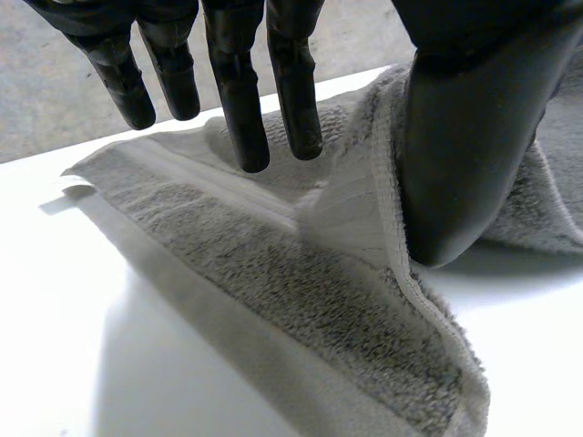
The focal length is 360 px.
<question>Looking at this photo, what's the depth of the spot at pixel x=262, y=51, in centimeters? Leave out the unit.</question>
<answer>69.0</answer>
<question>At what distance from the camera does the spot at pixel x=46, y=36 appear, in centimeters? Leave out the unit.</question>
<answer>53.9</answer>
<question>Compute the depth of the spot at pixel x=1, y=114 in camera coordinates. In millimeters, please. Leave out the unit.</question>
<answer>548</answer>
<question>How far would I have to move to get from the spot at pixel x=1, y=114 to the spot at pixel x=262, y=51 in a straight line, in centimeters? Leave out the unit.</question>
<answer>44.8</answer>
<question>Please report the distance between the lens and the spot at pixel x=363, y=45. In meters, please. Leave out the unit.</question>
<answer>0.786</answer>
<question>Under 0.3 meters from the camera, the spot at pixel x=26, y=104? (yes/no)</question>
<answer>no</answer>
